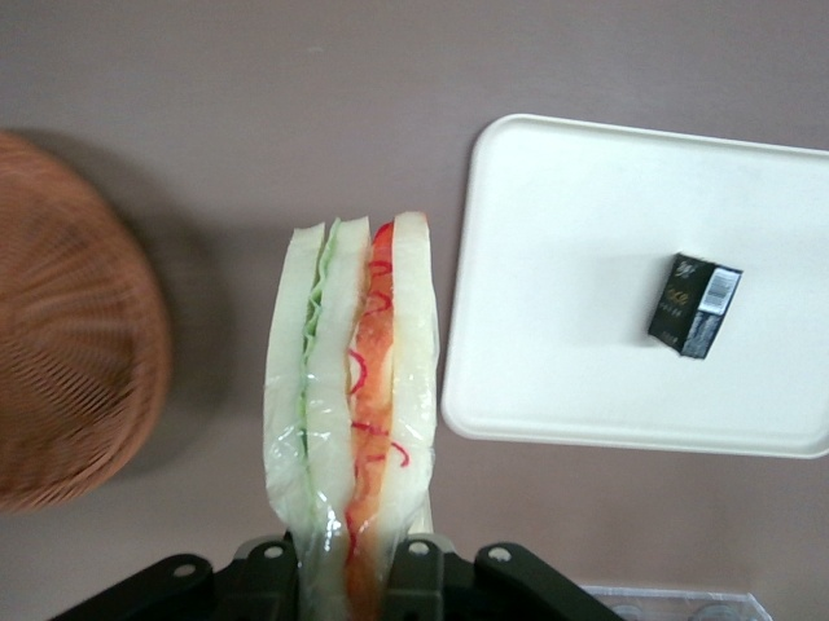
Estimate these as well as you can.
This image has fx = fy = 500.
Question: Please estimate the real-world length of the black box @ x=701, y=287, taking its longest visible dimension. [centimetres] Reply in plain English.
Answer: A ruler laid along the black box @ x=701, y=287 would read about 6.8 centimetres.

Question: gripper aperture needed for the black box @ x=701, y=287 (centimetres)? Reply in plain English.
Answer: Measured across, the black box @ x=701, y=287 comes to 4.9 centimetres.

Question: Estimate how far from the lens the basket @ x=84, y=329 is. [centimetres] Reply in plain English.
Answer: The basket @ x=84, y=329 lies at roughly 38.9 centimetres from the camera.

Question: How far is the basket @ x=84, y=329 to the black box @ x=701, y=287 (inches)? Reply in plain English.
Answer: The vector from the basket @ x=84, y=329 to the black box @ x=701, y=287 has a length of 18.4 inches.

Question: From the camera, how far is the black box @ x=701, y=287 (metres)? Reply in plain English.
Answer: Along the camera's viewing axis, the black box @ x=701, y=287 is 0.364 metres out.

